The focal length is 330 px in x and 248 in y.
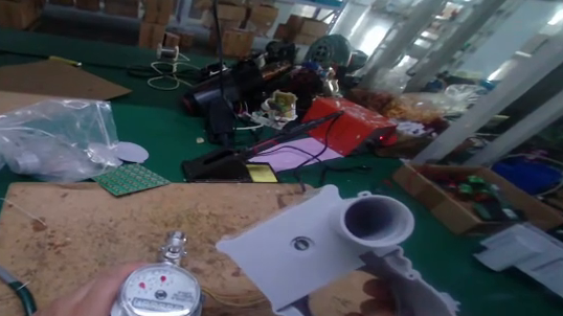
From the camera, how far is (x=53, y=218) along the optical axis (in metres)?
0.33

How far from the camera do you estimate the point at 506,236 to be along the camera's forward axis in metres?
0.57

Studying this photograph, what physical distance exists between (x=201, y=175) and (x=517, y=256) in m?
0.48

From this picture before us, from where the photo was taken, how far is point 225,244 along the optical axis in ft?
0.64

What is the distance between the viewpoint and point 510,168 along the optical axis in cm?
92.1

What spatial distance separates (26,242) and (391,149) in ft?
2.51

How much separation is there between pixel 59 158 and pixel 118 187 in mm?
102

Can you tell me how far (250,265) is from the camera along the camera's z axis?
0.641 ft

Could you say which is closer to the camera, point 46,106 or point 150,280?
point 150,280

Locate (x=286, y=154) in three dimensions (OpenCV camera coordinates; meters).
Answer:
(0.003, -0.008, 0.680)

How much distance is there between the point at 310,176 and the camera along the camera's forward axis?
651mm

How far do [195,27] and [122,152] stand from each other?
4.14m

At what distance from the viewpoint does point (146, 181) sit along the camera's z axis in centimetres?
44.2

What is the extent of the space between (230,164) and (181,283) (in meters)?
0.30

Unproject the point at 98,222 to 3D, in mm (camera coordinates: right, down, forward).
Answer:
(-219, 103, 345)

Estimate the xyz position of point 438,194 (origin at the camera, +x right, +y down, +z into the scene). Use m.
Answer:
(0.264, 0.091, 0.666)

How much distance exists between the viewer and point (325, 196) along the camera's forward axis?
0.22 meters

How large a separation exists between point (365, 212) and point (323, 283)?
6.3cm

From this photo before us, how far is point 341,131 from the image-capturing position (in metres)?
0.76
